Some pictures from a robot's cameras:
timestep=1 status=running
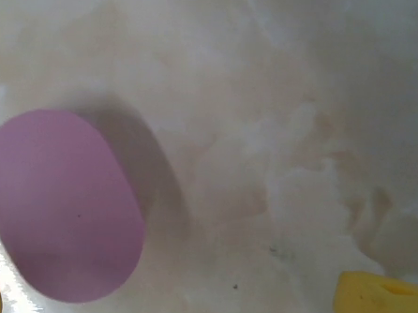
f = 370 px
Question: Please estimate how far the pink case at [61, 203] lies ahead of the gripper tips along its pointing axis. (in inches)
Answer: 0.8 in

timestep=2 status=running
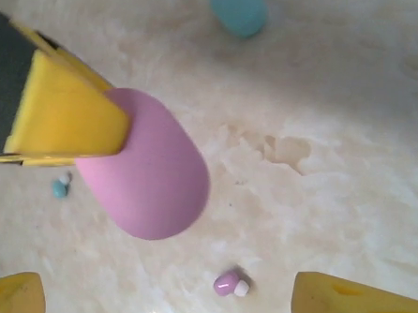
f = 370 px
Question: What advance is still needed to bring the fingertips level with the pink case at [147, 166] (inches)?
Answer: 1.8 in

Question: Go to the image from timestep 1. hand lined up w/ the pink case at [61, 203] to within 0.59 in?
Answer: no

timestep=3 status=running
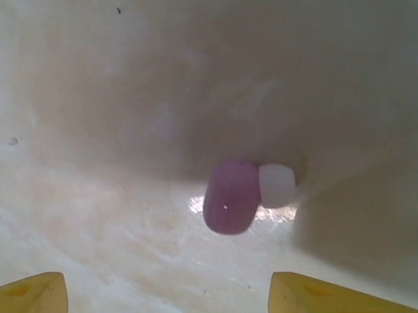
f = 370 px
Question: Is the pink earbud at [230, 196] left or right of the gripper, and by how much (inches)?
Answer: 0.7 in to the right

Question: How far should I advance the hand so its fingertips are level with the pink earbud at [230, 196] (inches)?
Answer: 0.5 in

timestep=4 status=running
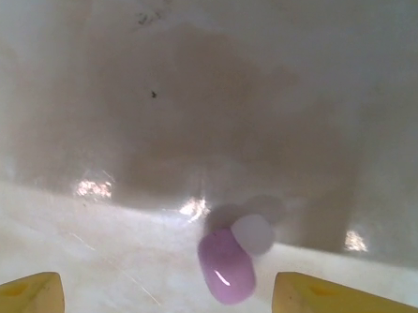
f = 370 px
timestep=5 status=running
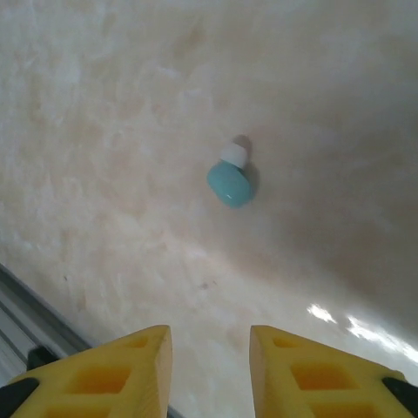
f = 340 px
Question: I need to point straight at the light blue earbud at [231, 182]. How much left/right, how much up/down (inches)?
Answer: 0.3 in to the right, 0.8 in up

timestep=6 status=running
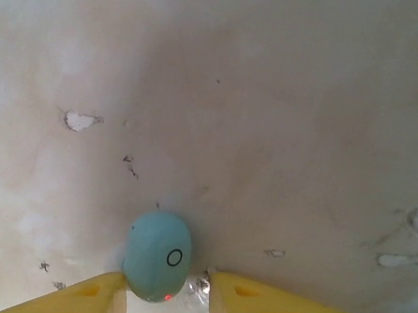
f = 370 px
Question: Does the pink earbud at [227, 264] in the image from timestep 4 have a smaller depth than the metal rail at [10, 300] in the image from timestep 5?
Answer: yes

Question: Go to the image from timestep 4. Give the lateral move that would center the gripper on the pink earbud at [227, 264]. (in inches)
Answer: 0.7 in to the right

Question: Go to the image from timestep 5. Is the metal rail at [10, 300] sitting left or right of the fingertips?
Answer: left

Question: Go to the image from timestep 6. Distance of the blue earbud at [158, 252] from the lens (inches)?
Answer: 3.4 in

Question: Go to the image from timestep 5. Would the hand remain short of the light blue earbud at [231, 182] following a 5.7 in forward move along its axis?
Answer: no

